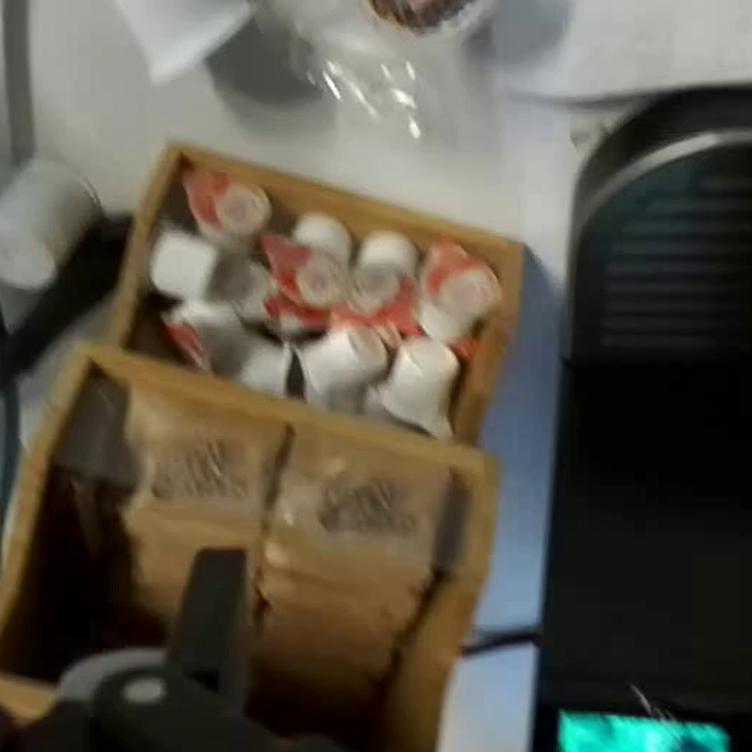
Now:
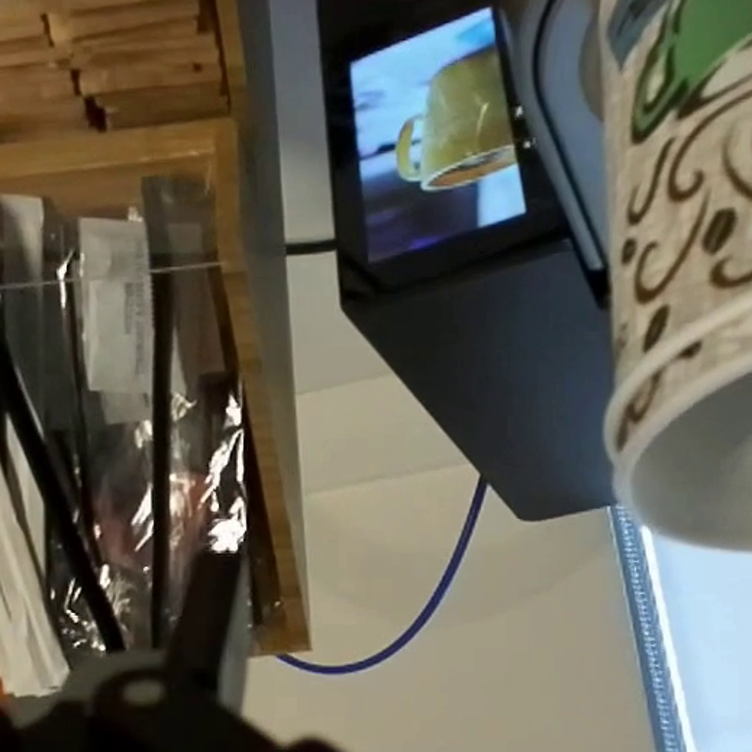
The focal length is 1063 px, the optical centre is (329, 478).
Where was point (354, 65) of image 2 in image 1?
[565, 715]
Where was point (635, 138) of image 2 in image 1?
out of view
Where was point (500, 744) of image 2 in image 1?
out of view
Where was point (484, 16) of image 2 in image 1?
[717, 736]
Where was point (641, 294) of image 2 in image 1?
out of view
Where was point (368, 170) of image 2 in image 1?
out of view
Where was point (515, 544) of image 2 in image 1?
out of view
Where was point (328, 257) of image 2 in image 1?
hidden
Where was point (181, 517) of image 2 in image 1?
out of view
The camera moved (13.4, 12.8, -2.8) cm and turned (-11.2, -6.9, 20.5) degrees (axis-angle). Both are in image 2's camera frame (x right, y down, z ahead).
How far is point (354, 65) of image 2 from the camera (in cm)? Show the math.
In image 1: (565, 715)
Lens distortion: small
Corrected for the turn = (565, 715) rotated by (11.2, 6.9, -20.5) degrees = (730, 390)
Parallax in x = 730 - 354 = 376 px
Pixels from centre = 730 - 329 = 401 px
Depth = (focal length × move right - pixels from centre × move ahead) / parallax = (1063 × 13.4 - 401 × (-2.8)) / 376 = (14244.2 - (-1122.8)) / 376 = 15367 / 376 = 40.9 cm
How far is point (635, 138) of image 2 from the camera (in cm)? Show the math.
In image 1: out of view, so can't triangulate
Depth ≈ 21.2 cm
